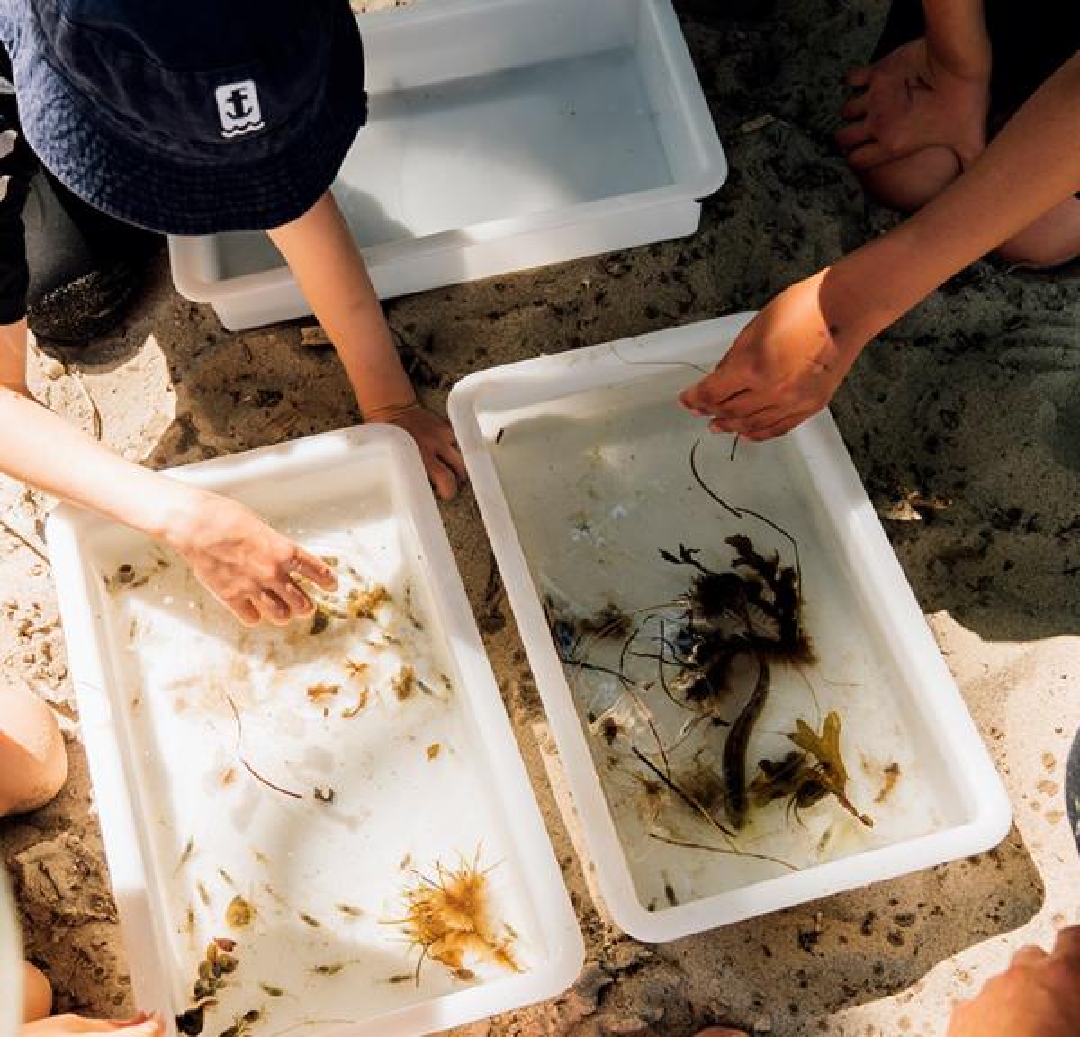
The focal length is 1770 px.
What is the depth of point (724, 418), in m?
1.212
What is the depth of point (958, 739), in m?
1.222
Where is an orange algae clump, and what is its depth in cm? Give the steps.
Location: (456, 920)
Opposite edges: (416, 883), (519, 971)
Apparent span = sqrt((519 - 416)**2 + (971 - 883)**2) = 135 px
True span ~ 9.5 cm
Distance from the camera = focal length * true span / apparent span = 1770 * 9.5 / 135 = 124.6 cm
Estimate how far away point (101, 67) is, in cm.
96.0
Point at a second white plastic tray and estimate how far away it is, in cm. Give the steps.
Location: (618, 699)
Opposite edges: (542, 359), (866, 883)
Apparent span = sqrt((866 - 542)**2 + (883 - 359)**2) = 616 px
True span ~ 45.0 cm
Distance from the camera = focal length * true span / apparent span = 1770 * 45.0 / 616 = 129.3 cm
